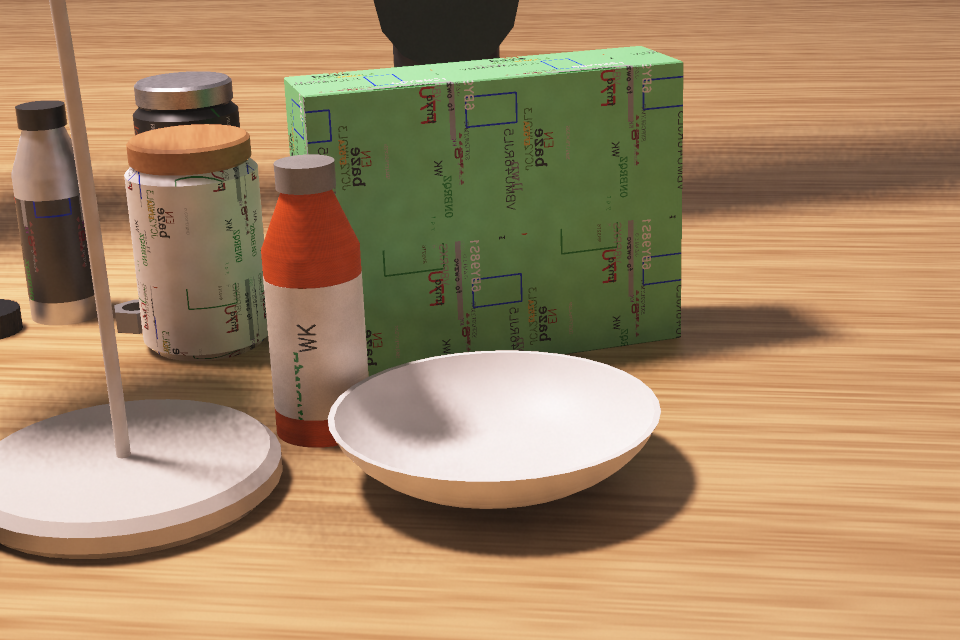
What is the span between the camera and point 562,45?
191.7 centimetres

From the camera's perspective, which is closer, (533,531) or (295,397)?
(533,531)

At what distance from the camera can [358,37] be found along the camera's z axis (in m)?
2.04

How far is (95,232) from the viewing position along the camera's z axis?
686 millimetres

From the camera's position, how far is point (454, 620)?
0.60 m

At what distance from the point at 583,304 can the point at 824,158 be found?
20.16 inches

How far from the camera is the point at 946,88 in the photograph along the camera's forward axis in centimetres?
157.5

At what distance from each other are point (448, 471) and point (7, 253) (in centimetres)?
53.2

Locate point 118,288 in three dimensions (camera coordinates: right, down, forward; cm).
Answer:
(-24.8, -2.2, 103.1)

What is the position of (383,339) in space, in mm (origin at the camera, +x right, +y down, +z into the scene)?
(-54, 11, 844)

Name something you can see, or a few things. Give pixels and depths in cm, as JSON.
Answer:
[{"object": "box", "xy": [507, 199], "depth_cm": 84.0}, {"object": "jar", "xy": [197, 241], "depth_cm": 86.2}]

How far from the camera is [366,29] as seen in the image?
82.82 inches

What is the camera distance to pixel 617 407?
75.3cm

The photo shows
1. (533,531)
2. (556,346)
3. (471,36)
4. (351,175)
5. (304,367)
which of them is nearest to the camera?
(533,531)

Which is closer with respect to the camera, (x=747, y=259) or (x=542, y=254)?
(x=542, y=254)

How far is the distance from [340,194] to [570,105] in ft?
0.45

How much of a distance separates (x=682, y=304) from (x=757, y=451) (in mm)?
225

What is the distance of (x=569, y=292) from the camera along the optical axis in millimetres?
869
